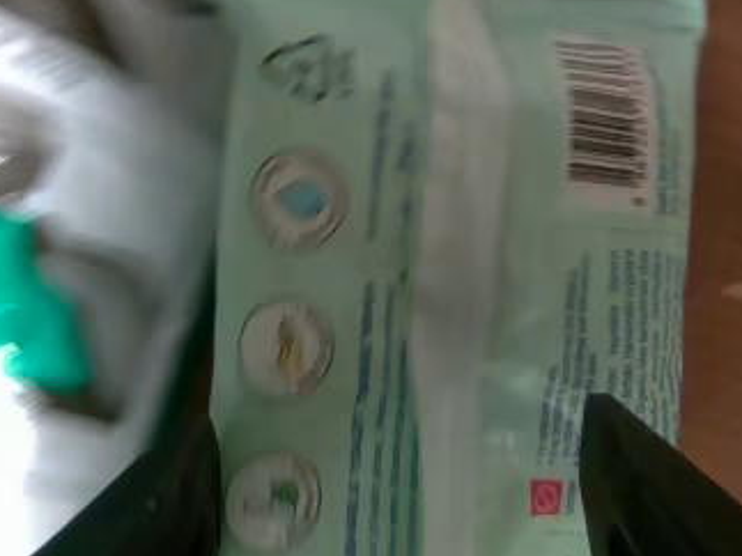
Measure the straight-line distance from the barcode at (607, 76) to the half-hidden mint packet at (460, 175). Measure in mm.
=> 28 mm
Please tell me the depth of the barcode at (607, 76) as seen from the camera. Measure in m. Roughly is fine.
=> 0.11 m
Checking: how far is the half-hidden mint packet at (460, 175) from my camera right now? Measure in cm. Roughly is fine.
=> 10 cm
